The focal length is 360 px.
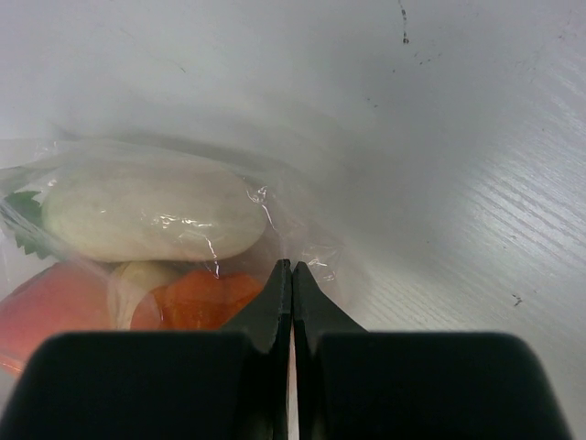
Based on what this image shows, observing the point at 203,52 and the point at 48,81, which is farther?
the point at 48,81

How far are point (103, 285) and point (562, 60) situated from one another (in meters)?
0.229

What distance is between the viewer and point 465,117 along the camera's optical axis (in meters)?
0.147

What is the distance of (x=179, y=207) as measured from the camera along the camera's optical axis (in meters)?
0.169

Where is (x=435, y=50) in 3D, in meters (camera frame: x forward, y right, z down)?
(0.146, 0.057, -0.071)

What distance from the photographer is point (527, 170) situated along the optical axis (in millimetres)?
142

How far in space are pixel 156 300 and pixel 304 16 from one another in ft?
0.473

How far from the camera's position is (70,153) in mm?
230

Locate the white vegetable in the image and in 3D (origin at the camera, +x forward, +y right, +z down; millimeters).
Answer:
(151, 215), at (169, -69, -4)

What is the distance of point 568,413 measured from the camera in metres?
0.156

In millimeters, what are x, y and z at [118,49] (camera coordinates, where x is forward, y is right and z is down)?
(208, -104, -102)

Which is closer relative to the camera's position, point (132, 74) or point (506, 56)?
point (506, 56)

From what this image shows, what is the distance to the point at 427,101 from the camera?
15.1 cm

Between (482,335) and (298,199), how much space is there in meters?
0.150

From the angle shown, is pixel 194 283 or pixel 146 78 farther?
pixel 146 78

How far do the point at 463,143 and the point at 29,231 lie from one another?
22.7 cm

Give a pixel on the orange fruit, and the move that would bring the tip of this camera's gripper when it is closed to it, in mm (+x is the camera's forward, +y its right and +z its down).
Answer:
[197, 298], offset (2, -40, 12)

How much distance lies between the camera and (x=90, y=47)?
21.6 centimetres

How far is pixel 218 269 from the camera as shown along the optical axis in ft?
0.570
